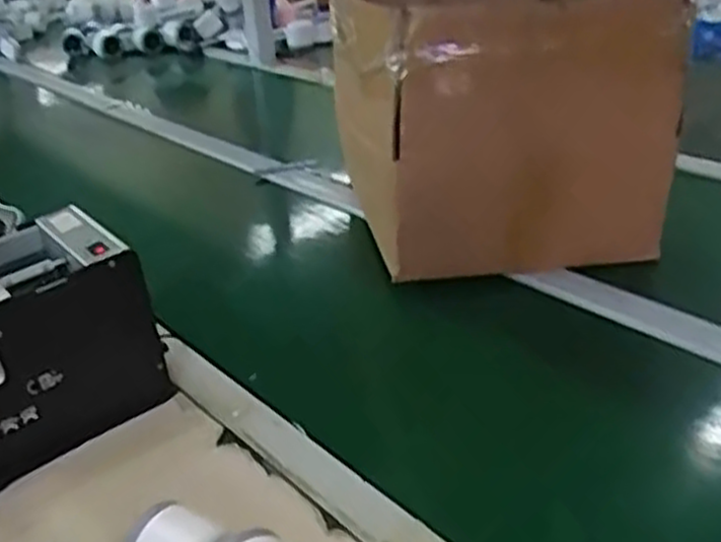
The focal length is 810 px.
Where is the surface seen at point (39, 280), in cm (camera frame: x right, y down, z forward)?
(-26.3, 0.8, 64.2)

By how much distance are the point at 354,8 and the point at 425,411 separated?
16.62 inches

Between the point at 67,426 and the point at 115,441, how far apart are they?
0.140 ft

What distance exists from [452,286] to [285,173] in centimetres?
40.2

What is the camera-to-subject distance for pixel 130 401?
67.8cm

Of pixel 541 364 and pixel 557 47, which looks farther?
pixel 541 364

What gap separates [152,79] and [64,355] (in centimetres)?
133.2

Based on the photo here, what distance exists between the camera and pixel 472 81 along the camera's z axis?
727mm

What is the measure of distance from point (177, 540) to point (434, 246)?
1.365 ft

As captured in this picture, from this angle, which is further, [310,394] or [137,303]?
[310,394]

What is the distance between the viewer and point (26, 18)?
6.483ft

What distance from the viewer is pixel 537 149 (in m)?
0.77

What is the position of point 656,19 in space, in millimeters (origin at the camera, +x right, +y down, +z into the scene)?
(252, -215, 716)

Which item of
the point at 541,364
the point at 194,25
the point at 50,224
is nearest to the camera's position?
the point at 50,224

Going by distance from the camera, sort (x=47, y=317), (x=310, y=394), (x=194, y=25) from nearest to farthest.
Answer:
(x=47, y=317) < (x=310, y=394) < (x=194, y=25)

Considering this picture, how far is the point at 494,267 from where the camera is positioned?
832mm

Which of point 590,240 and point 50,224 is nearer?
point 50,224

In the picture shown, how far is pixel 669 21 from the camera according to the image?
720 mm

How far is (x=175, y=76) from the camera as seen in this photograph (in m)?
1.86

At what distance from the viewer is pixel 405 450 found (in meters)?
0.88

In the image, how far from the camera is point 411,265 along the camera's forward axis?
0.82 m

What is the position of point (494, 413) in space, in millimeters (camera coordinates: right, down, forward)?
(139, 150, 863)

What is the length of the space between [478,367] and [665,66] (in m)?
0.34
